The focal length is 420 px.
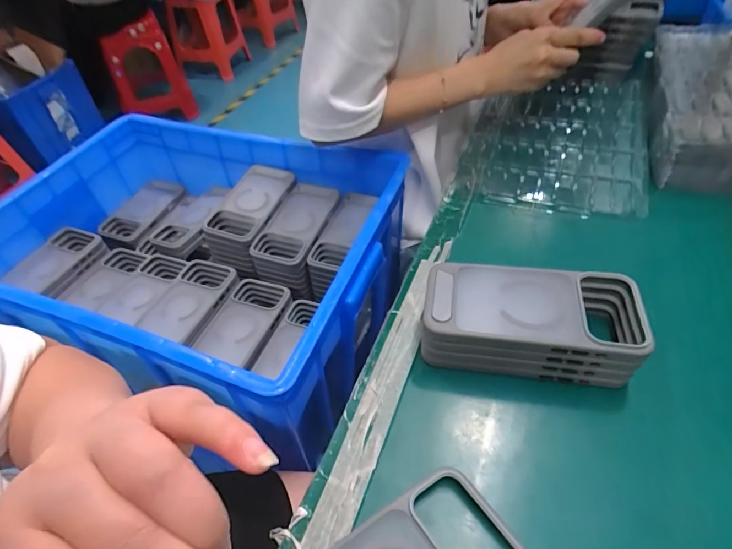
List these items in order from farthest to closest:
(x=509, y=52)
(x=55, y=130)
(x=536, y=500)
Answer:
1. (x=55, y=130)
2. (x=509, y=52)
3. (x=536, y=500)

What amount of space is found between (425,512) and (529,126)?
0.549 meters

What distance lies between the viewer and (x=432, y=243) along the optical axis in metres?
0.486

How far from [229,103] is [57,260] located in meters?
2.294

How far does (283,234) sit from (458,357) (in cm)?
35.4

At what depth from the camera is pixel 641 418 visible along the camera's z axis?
0.322 meters

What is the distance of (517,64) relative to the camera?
57.7 cm

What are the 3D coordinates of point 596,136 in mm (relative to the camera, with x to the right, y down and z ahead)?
(312, -184, 609)

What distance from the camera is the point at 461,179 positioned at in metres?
0.565

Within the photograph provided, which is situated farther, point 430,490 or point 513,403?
point 513,403

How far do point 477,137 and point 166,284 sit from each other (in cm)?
50.0

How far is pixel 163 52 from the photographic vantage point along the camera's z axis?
2053 mm

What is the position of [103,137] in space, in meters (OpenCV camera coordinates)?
(-0.450, -0.231, 0.719)

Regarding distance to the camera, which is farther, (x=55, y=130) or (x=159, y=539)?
(x=55, y=130)

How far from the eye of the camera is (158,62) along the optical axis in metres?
2.096

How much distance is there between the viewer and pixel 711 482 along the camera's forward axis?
0.286 m

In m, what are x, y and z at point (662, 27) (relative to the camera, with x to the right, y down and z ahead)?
(0.437, -0.362, 0.682)

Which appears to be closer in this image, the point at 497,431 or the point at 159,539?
the point at 159,539

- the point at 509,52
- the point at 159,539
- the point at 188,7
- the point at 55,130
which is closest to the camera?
the point at 159,539

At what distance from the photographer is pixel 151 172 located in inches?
32.08

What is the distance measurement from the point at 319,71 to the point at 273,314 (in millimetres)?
308

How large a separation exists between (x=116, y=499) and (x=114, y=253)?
64.5 centimetres

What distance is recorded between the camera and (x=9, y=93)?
1.769 meters
